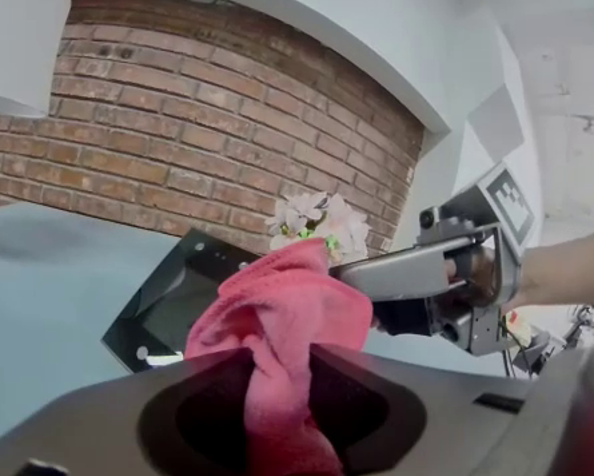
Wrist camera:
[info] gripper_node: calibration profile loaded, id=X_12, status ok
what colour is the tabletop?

light blue

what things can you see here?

there's a cloth, some flowers, a dark flat panel, a brick wall, and a hand-held gripper with part of someone's arm.

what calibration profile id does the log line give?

the log gives the profile id as X_12.

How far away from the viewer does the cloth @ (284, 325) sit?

~9.4 centimeters

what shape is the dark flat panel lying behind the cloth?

it looks rectangular with straight edges.

